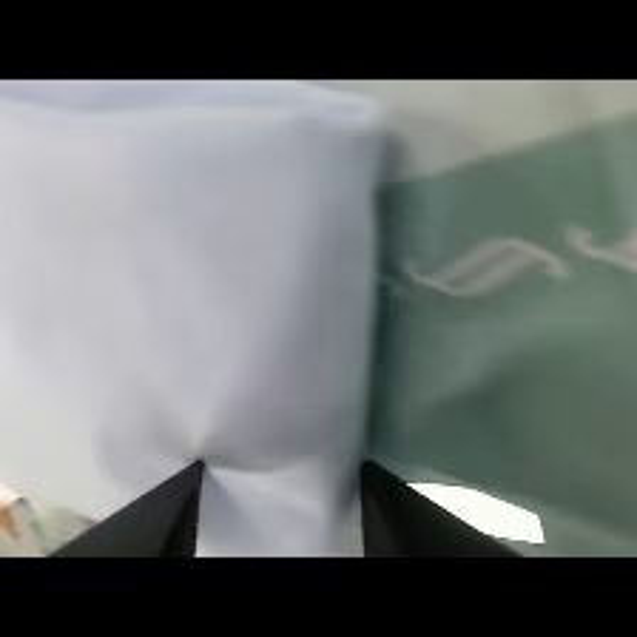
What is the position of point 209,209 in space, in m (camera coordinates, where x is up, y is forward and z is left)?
(0.040, 0.180, 0.019)

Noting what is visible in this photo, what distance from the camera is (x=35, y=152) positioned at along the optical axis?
21.1 centimetres

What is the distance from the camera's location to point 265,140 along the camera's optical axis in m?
0.165

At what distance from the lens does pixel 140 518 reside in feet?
0.488

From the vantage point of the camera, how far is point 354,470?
0.639 feet

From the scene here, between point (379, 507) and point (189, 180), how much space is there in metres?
0.102

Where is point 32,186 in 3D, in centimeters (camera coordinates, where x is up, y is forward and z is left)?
(5.6, 21.6, 8.1)

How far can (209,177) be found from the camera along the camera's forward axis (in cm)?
17.7

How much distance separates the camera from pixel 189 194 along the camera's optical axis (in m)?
0.183

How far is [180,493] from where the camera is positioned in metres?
0.167

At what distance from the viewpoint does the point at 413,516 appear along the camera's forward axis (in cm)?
15.3

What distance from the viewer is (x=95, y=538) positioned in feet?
0.453

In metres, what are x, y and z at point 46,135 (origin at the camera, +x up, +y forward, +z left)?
(0.069, 0.206, 0.072)
